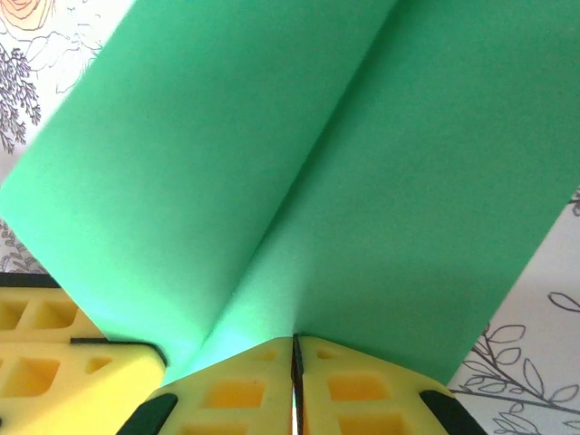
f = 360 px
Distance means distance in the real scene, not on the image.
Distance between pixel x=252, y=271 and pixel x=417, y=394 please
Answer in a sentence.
The distance is about 4.5 cm.
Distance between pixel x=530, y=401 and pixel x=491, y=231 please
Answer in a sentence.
The distance is about 3.6 cm.
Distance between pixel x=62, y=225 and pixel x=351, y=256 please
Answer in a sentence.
The distance is about 5.6 cm.
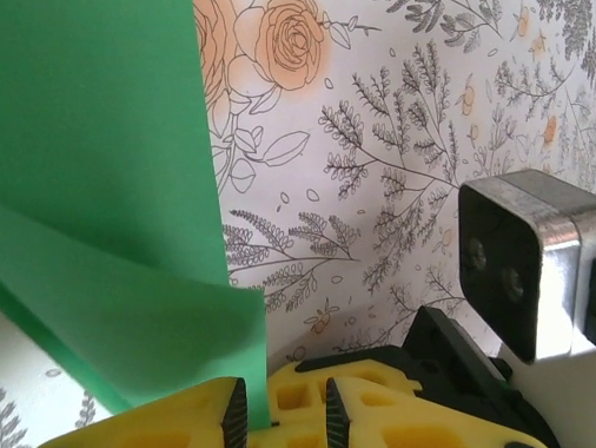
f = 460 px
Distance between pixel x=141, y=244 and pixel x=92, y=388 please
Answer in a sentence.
The distance is about 3.9 cm.
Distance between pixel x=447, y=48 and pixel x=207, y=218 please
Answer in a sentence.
The distance is about 14.1 cm.
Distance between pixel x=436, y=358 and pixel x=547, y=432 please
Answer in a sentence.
The distance is about 3.9 cm.
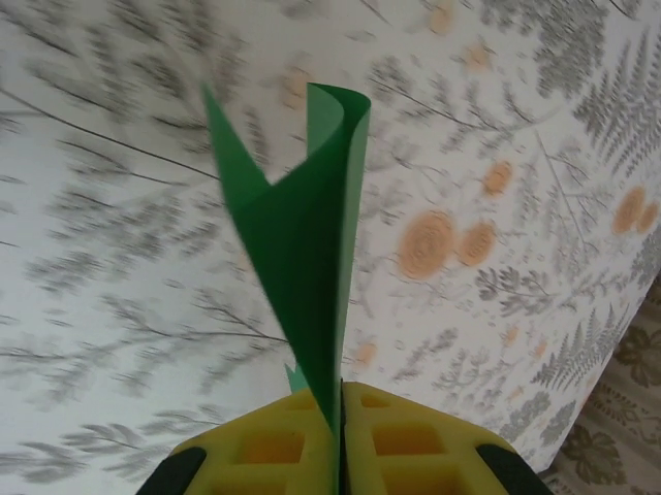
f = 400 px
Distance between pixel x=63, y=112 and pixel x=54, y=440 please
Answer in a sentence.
The distance is about 11.9 cm.
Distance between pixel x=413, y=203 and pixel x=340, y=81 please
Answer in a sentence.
The distance is about 7.0 cm.
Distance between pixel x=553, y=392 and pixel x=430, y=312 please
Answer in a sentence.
The distance is about 23.9 cm.
